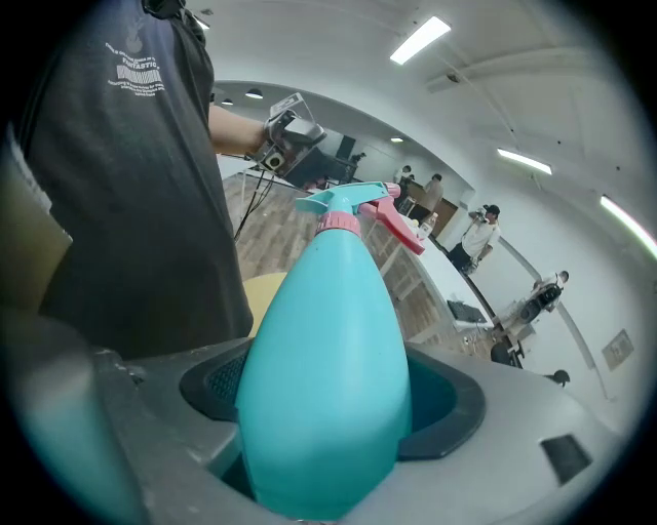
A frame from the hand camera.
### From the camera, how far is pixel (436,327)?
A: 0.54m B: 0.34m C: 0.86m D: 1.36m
C

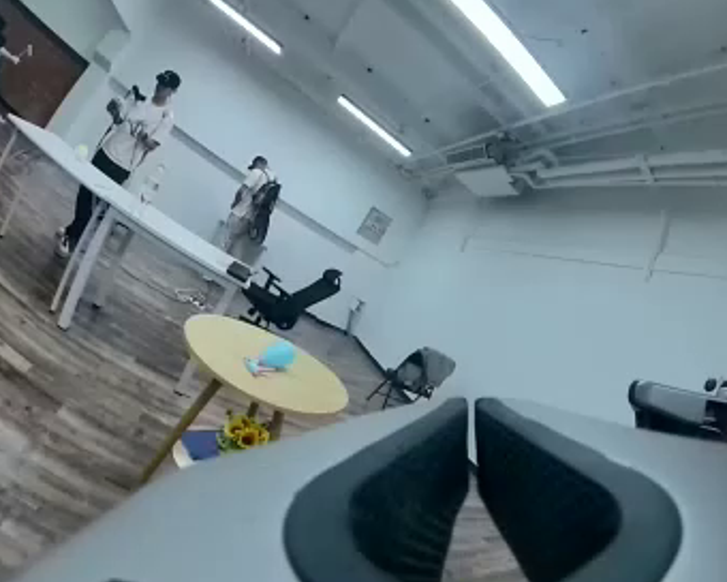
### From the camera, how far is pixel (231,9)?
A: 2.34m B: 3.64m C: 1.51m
B

